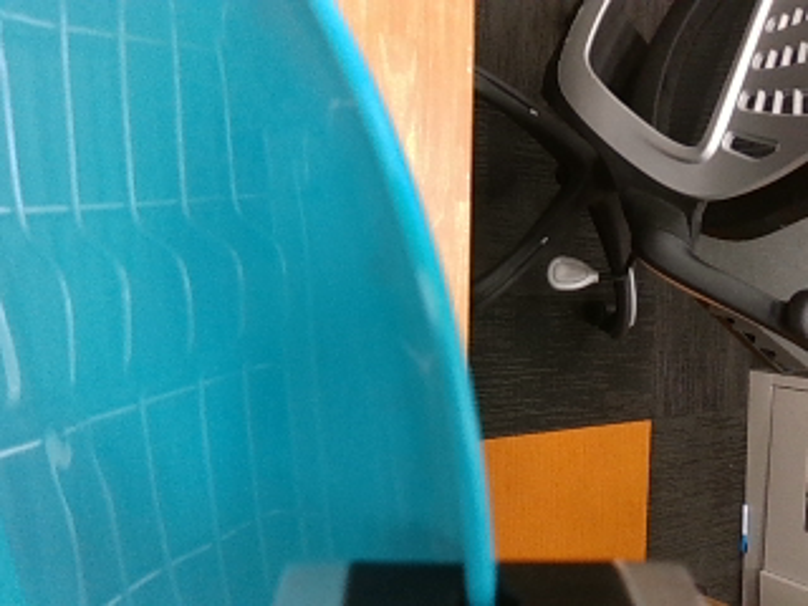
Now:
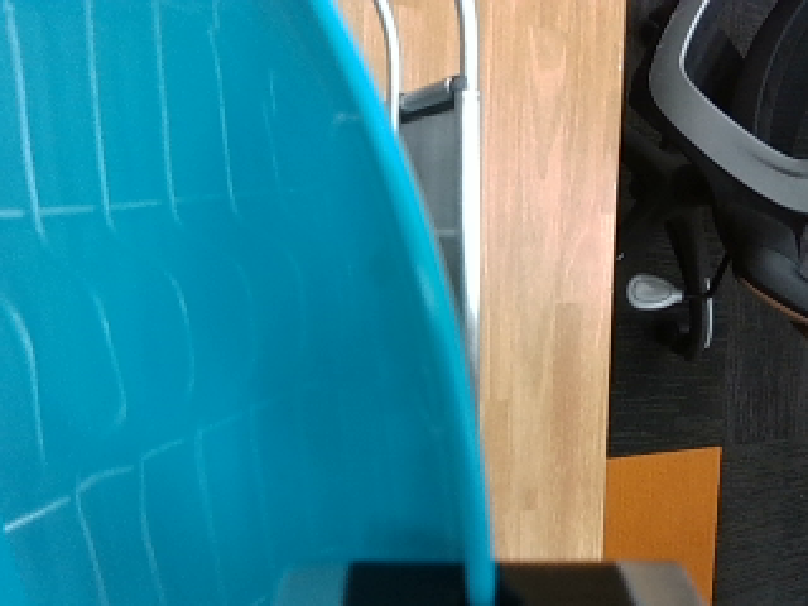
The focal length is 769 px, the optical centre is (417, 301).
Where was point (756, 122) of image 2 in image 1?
[655, 111]
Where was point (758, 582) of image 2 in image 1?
[690, 548]
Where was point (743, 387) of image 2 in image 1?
[671, 363]
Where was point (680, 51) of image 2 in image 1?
[585, 45]
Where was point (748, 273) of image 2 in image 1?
[645, 254]
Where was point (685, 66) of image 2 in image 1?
[590, 59]
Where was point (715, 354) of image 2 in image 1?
[643, 332]
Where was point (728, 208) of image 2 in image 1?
[627, 193]
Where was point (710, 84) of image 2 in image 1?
[620, 73]
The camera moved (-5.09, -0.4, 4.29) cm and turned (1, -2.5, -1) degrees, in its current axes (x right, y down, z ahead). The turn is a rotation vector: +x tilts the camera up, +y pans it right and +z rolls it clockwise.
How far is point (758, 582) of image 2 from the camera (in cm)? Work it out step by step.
In image 1: (690, 548)
Lens distortion: small
Corrected for the turn = (690, 548) rotated by (-1, 2.5, 1) degrees = (726, 572)
Disparity in x = 726 - 758 = -32 px
Pixels from centre = 726 - 417 = 309 px
Depth = (focal length × move right - pixels from centre × move ahead) / disparity = (769 × (-5.09) - 309 × 4.29) / (-32) = (-3914.21 - 1325.61) / (-32) = -5239.82 / (-32) = 163.7 cm
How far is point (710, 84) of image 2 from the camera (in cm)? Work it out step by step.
In image 1: (620, 73)
Lens distortion: small
Corrected for the turn = (620, 73) rotated by (-1, 2.5, 1) degrees = (659, 89)
Disparity in x = 659 - 710 = -51 px
Pixels from centre = 659 - 417 = 242 px
Depth = (focal length × move right - pixels from centre × move ahead) / disparity = (769 × (-5.09) - 242 × 4.29) / (-51) = (-3914.21 - 1038.18) / (-51) = -4952.39 / (-51) = 97.1 cm
